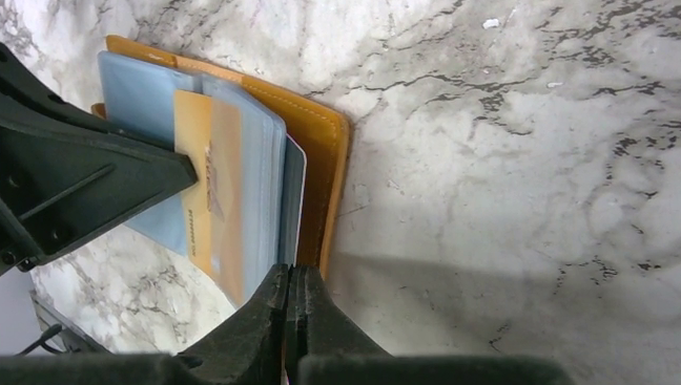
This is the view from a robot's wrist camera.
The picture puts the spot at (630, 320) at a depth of 10.3 centimeters.
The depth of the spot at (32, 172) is 18.8 centimeters.
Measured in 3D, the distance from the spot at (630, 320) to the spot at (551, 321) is 1.8 centimeters.
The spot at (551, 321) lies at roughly 11.5 centimeters from the camera.
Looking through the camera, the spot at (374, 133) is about 14.1 centimeters away.
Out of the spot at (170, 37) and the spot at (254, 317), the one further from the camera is the spot at (170, 37).
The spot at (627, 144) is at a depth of 9.6 centimeters.
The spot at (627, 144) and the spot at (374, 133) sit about 6.6 centimeters from each other.
